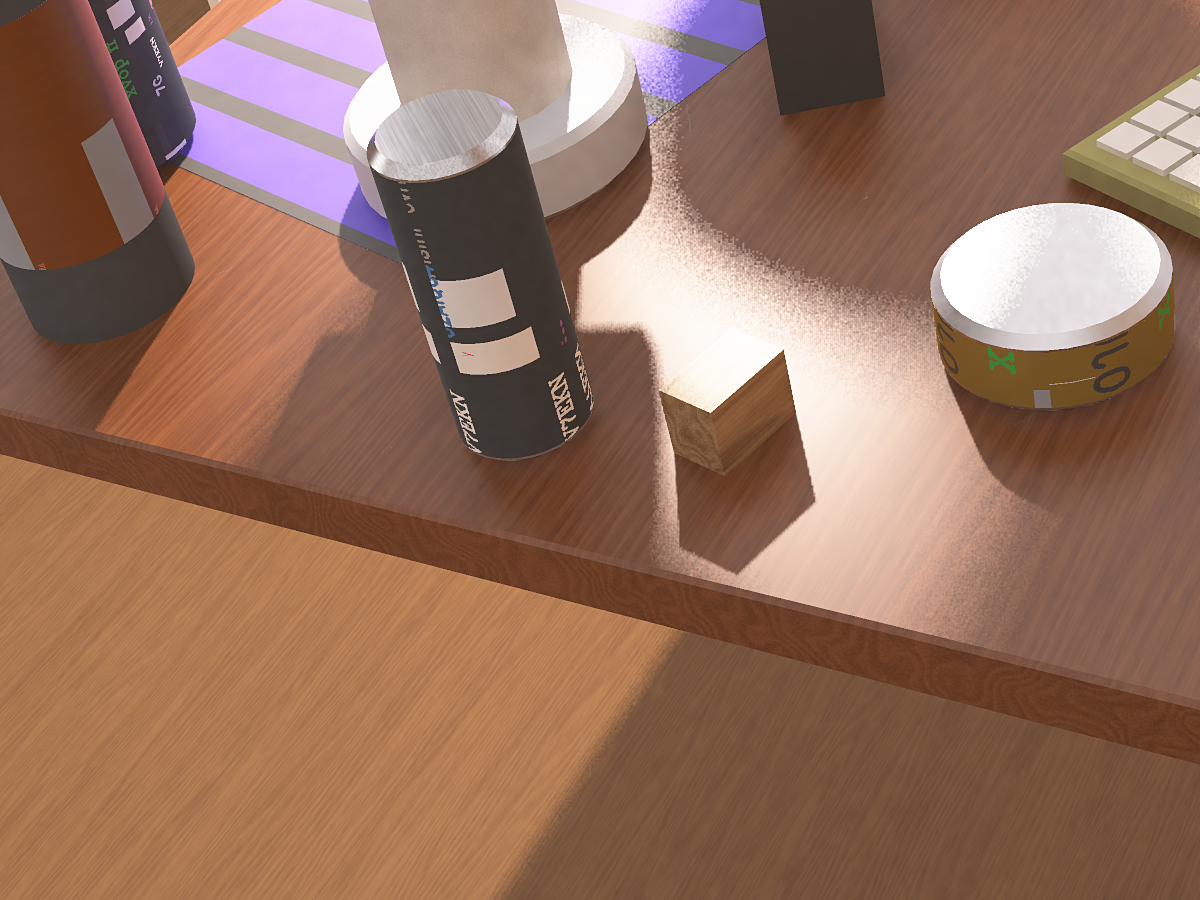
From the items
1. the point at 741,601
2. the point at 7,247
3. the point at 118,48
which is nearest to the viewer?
the point at 741,601

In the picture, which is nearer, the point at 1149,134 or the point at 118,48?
the point at 1149,134

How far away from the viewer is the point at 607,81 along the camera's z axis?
924 millimetres

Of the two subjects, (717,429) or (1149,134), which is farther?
(1149,134)

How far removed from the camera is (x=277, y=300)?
914 mm

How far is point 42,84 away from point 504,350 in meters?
0.231

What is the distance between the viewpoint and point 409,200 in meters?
0.723

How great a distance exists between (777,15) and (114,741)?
1.056 metres

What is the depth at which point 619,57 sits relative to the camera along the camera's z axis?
3.076 ft

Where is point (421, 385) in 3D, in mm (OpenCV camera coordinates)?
(-71, -25, 848)

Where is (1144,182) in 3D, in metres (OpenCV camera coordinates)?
(0.210, -0.103, 0.825)

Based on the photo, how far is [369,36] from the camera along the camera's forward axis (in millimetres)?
1075

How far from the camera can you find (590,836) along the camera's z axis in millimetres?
1573

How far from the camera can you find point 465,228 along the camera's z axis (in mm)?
727

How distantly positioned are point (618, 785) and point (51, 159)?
86.1 centimetres

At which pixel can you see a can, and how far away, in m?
(1054,306), 0.747 m

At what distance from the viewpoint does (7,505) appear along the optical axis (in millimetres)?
2024

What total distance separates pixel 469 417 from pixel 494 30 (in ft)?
0.619
